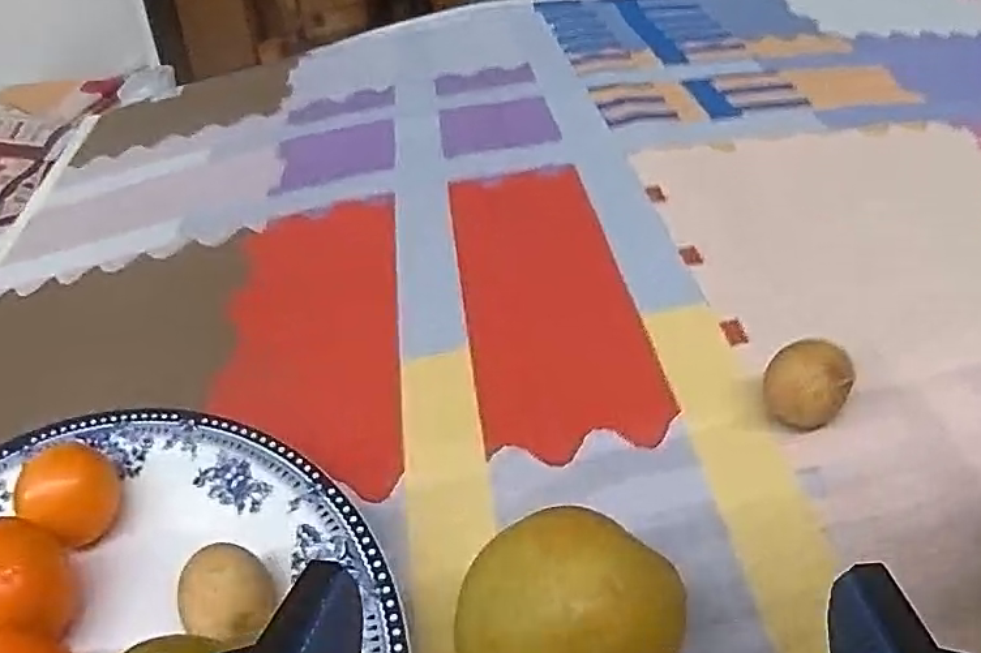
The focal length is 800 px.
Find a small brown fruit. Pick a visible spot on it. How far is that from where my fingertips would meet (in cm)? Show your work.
Where the fingertips would meet: pixel (593, 577), depth ≈ 13.1 cm
Small brown fruit: pixel (808, 385), depth ≈ 22.5 cm
Ahead = object depth - fingertip depth = 22.5 - 13.1 = 9.4 cm
Right of the fingertips ≈ 6.1 cm
Down from the fingertips ≈ -3.0 cm
Straight-line distance = √(ahead² + right² + down²) = √(9.4² + 6.1² + (-3.0)²) = 11.6 cm
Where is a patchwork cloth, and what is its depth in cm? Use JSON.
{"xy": [866, 213], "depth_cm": 32.7}
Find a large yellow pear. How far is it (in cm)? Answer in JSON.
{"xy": [569, 613], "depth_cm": 15.0}
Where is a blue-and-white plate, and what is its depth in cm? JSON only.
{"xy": [332, 525], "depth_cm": 20.3}
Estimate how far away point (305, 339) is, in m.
0.28
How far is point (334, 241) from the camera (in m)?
0.33
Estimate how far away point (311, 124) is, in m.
0.43
